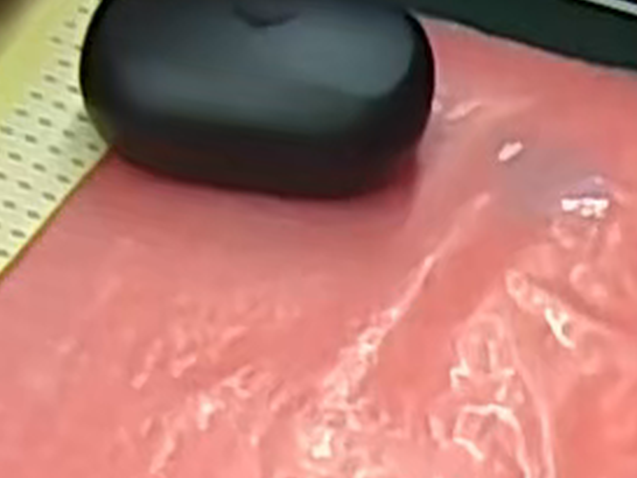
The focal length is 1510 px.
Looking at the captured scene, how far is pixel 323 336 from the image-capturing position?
34.9 centimetres

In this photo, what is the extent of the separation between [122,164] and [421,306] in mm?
84

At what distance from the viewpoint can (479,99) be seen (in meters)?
0.41

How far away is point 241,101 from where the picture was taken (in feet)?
1.19

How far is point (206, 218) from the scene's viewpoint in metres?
0.38

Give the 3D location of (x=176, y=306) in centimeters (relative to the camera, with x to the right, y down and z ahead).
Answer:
(-3.3, 1.6, 35.3)

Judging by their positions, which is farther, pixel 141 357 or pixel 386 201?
pixel 386 201

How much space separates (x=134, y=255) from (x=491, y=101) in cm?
10.8

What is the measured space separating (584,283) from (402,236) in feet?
0.15

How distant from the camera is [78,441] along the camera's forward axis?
328 mm

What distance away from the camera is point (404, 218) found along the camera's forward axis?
1.238 feet

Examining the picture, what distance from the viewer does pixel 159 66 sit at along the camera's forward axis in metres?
0.36

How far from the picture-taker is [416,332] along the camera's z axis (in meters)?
0.35

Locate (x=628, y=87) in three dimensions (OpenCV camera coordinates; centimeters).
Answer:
(8.5, -4.1, 41.3)

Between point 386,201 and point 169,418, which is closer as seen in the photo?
point 169,418

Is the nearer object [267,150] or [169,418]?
[169,418]

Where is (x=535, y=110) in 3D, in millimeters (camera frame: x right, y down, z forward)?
(59, -35, 408)

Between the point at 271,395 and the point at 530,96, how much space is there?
12.4 centimetres

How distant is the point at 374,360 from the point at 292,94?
0.222 feet

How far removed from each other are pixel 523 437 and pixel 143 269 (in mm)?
98

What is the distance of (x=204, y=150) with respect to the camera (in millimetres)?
368
